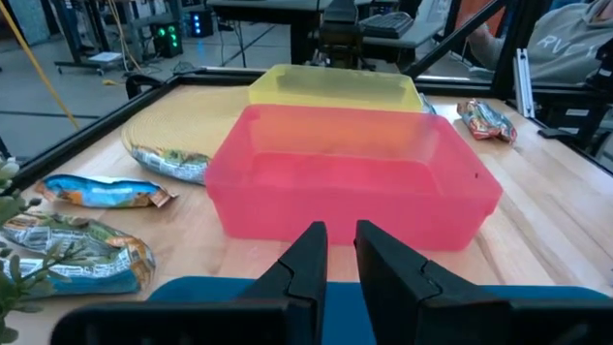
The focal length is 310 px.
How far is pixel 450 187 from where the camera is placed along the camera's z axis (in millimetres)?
352

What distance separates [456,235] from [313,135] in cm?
22.4

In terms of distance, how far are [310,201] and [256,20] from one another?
1147 mm

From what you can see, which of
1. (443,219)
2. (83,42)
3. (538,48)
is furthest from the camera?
(83,42)

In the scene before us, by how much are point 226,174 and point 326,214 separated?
11.1 centimetres

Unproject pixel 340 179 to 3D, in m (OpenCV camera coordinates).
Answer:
(0.043, 0.009, 0.399)

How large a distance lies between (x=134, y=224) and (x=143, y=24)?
4.722 metres

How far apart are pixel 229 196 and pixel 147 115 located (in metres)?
0.379

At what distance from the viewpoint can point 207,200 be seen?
1.164 feet

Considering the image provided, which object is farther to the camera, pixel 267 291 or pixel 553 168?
pixel 553 168

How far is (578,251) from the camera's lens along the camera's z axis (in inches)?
11.77

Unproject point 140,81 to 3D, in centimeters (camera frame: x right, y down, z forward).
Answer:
(-35.3, -19.3, 66.8)

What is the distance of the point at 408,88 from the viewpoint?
586mm

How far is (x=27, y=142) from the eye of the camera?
2402mm

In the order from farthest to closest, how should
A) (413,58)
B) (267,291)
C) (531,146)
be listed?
(413,58) → (531,146) → (267,291)

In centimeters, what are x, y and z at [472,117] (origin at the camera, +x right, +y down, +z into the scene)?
(28.8, -9.5, 54.1)

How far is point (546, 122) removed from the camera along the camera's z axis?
2.413 ft

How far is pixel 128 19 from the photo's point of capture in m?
4.075

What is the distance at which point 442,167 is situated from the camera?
387 mm

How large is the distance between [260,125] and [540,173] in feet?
1.282

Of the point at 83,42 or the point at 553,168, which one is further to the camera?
the point at 83,42

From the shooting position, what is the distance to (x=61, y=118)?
2786 millimetres

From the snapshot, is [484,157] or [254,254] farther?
[484,157]
